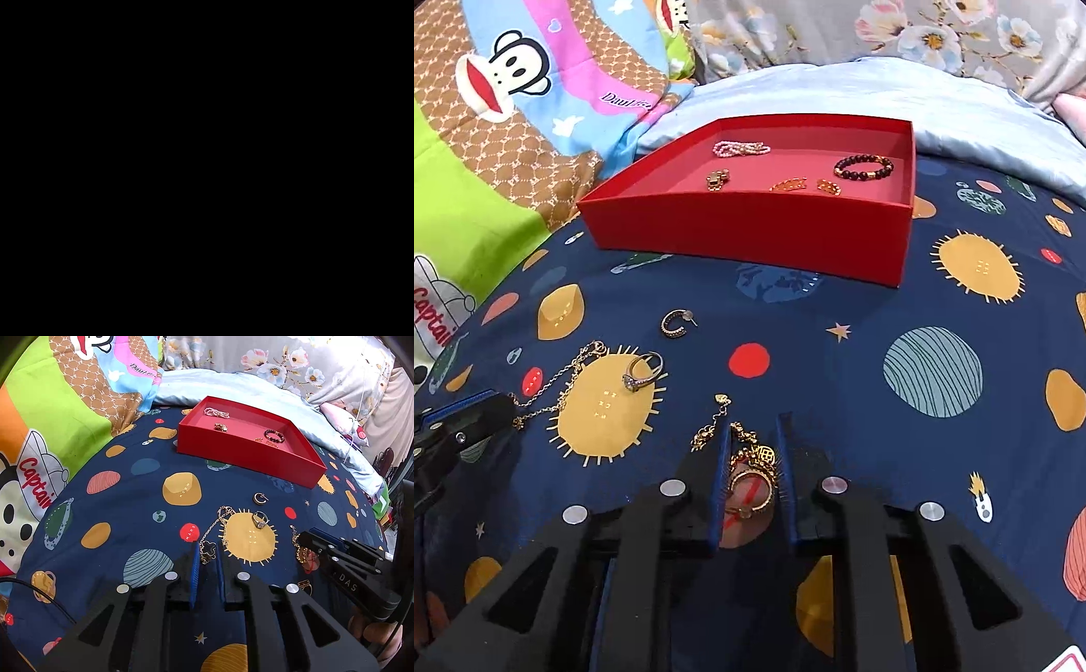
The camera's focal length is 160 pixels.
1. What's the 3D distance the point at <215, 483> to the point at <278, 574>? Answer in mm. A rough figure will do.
The vector from the point at <215, 483> to the point at <278, 574> has a length of 131 mm.
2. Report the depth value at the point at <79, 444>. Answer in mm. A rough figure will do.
The depth of the point at <79, 444> is 170 mm.
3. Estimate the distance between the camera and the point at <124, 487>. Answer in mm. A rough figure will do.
From where the picture was taken, the point at <124, 487> is about 173 mm away.
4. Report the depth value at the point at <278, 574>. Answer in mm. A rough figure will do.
The point at <278, 574> is at a depth of 139 mm.
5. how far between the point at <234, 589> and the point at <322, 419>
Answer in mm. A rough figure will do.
Going straight from the point at <234, 589> to the point at <322, 419> covers 1216 mm.
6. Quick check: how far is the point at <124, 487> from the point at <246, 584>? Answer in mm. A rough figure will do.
distance from the point at <124, 487> to the point at <246, 584> is roughly 169 mm
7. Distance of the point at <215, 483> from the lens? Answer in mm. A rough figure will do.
The camera sees the point at <215, 483> at a depth of 201 mm.
